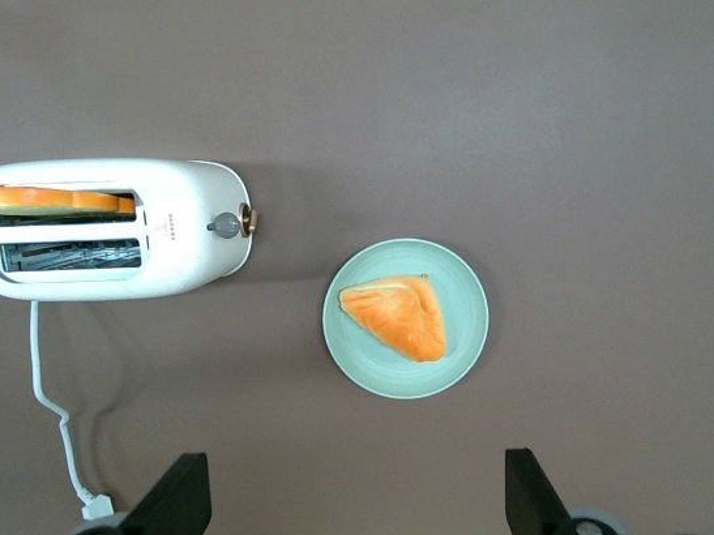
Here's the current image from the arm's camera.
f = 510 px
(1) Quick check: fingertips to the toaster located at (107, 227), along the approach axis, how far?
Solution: 30.7 cm.
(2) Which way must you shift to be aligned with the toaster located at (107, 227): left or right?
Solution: Left.
